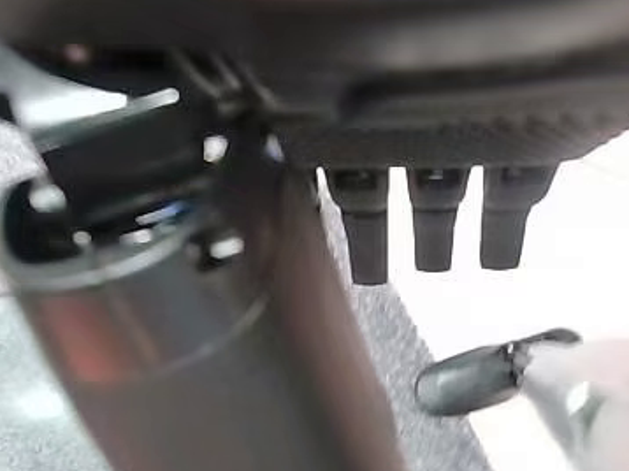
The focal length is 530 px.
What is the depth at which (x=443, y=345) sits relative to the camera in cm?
56.3

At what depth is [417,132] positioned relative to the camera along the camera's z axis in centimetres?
6.3

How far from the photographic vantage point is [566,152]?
68 millimetres

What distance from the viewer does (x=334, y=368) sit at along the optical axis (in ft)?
0.225

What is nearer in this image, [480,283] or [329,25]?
[329,25]

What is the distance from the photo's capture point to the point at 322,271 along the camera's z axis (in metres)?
0.070

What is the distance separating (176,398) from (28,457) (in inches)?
28.72

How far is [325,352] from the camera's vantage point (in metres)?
0.067

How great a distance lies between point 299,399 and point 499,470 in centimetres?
53.1

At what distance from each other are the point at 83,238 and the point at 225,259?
0.014 metres

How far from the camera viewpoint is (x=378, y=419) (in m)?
0.079

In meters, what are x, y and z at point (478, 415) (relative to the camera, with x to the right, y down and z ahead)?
(0.177, 0.194, 0.535)

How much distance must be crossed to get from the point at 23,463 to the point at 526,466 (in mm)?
592

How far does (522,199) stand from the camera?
0.371ft

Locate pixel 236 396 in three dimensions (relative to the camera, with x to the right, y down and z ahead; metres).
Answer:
(-0.009, 0.018, 0.058)

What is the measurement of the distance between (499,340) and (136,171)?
0.553 meters

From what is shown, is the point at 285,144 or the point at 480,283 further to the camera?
the point at 480,283

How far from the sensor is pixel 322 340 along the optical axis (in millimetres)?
67

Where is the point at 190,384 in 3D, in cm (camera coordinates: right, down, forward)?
(-1.3, 1.6, 5.7)

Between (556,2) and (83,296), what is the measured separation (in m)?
0.049
